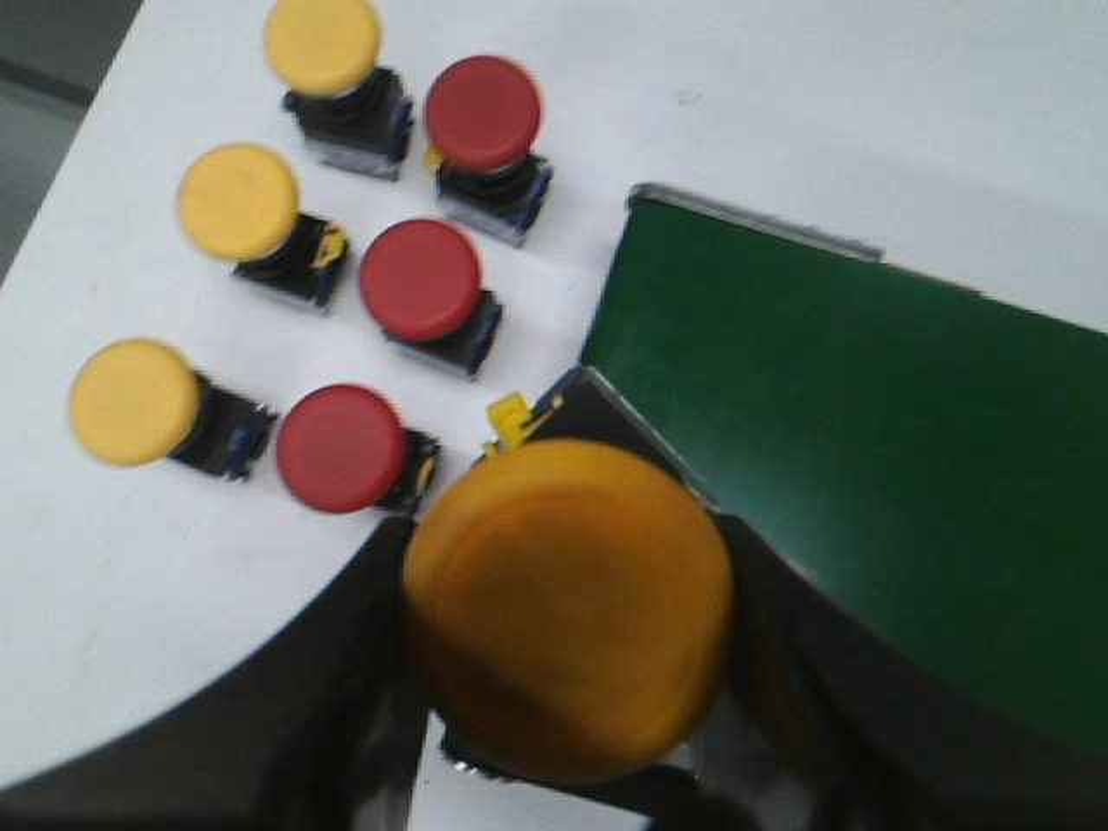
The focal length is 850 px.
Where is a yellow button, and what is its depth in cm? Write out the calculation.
Position in the image: (568, 606)
Edges: (568, 438), (568, 779)
Apparent size = 779 - 438 = 341 px
Real size ≈ 3.9 cm
Distance = focal length * real size / apparent size = 850 * 3.9 / 341 = 9.7 cm
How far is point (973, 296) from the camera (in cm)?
26.3
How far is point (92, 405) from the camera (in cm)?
25.5
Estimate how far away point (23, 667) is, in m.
0.314
